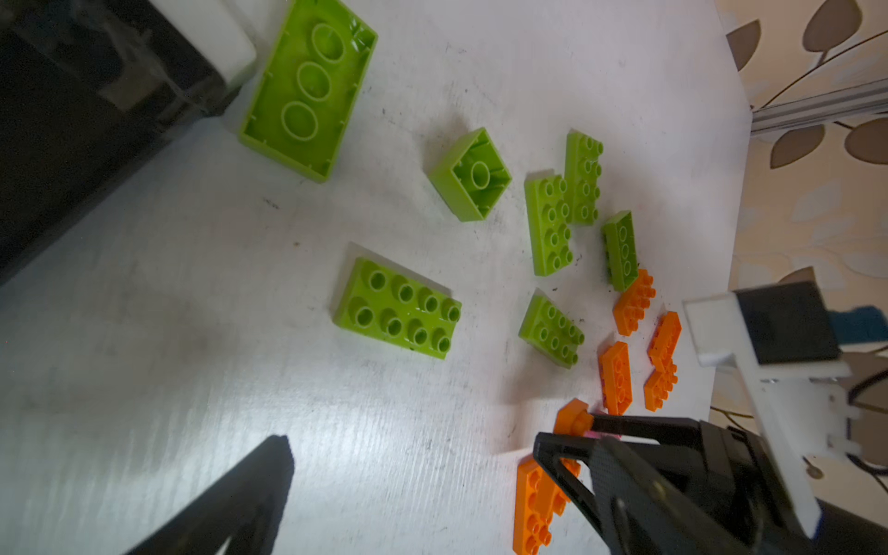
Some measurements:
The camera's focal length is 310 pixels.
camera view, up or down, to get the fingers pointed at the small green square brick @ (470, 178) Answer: up
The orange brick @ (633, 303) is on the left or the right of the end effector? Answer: right
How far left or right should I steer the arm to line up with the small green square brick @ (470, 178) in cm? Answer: right 1.4
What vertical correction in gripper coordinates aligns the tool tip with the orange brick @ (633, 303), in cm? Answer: down 7.2
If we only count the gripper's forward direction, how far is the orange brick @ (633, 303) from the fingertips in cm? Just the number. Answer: 19.8
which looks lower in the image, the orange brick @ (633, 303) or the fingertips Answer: the fingertips
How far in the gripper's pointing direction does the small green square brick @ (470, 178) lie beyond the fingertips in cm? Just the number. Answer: 9.7
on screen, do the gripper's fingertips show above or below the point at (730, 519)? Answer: above
